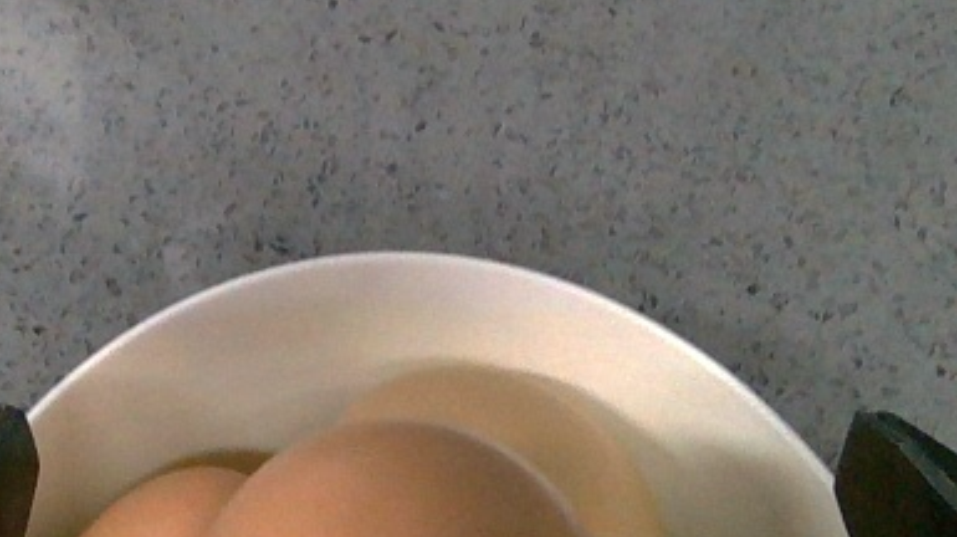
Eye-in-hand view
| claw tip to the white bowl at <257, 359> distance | 0.05 m. |
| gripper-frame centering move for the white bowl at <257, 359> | Left by 0.02 m, then down by 0.02 m. |
